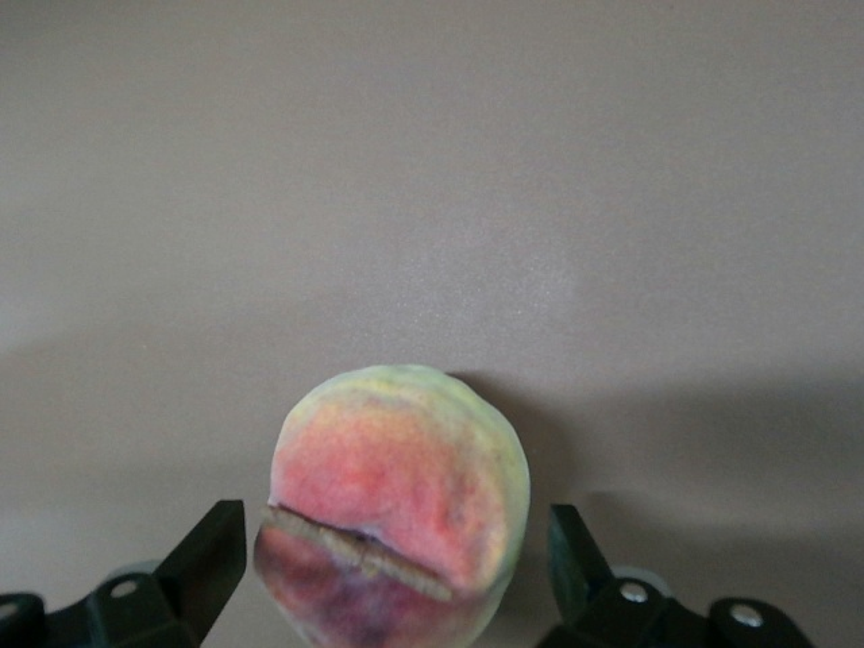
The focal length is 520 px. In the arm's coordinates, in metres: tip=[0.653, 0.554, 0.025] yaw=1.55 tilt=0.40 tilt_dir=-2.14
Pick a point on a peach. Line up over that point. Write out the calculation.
Peach: at (388, 543)
Where the gripper would land: (401, 516)
Offset right in the picture ≈ 0.008 m (measured in the arm's xy plane; from this camera angle, the point appears left of the landing spot)
Offset up in the picture ≈ 0.001 m
Picture right, in the arm's axes = (cos(yaw), sin(yaw)) = (cos(1.55), sin(1.55)) = (0.021, 1.000)
Picture up, in the arm's axes = (-sin(yaw), cos(yaw)) = (-1.000, 0.021)
Move = offset right · picture right + offset up · picture up = 0.008 · (0.021, 1.000) + 0.001 · (-1.000, 0.021) = (-0.001, 0.008) m
New position = tip + move = (0.653, 0.554) + (-0.001, 0.008) = (0.652, 0.562) m
Length of the move = √((-0.001)² + 0.008²) = 0.008 m
Already lined up (within 0.02 m)? 0.008 < 0.02, so yes
